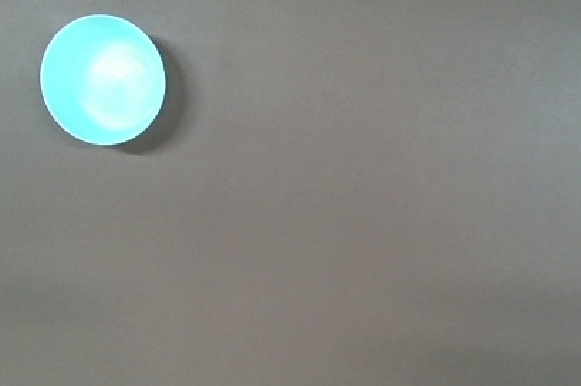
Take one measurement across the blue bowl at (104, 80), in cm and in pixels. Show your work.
Actual size: about 12.2 cm
Edge pixels: (103, 14), (103, 145)
Apparent size = 145 - 14 = 131 px
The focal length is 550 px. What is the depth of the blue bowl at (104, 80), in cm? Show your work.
Depth = focal length * actual size / apparent size = 550 * 12.2 / 131 = 51.2 cm
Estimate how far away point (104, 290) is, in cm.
58.9
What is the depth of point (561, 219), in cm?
55.4
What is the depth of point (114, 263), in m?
0.584
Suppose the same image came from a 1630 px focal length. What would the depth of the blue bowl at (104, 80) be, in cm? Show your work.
Depth = focal length * actual size / apparent size = 1630 * 12.2 / 131 = 151.8 cm
